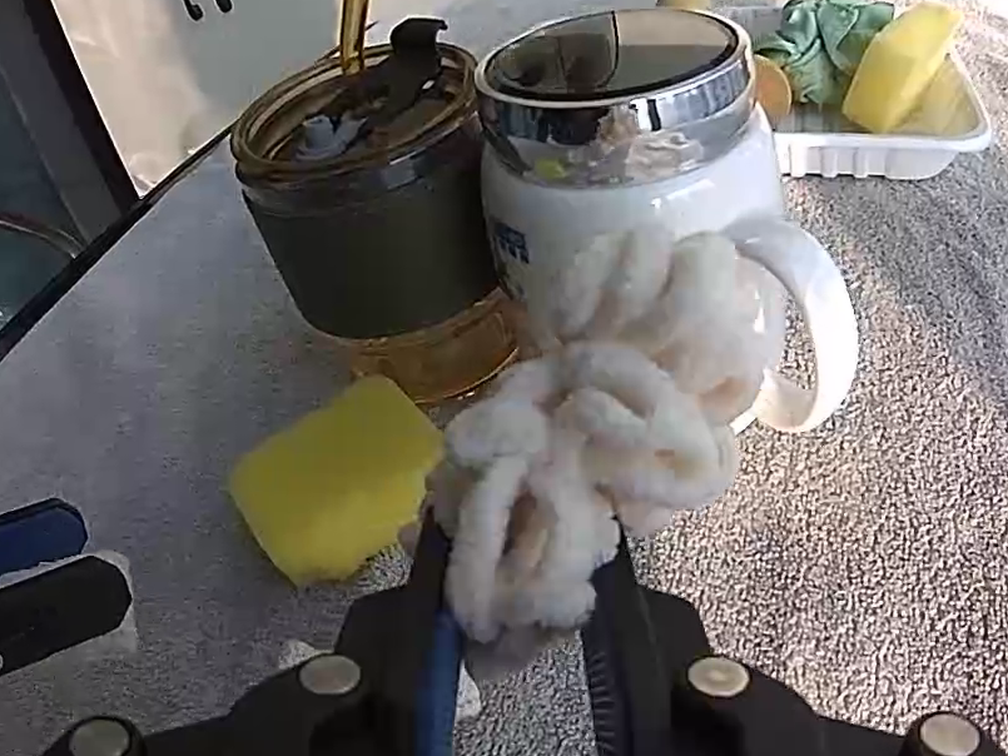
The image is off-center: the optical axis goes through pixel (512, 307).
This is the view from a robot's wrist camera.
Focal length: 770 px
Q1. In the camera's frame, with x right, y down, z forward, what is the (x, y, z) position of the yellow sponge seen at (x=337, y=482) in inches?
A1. (-2.1, 1.7, 8.8)

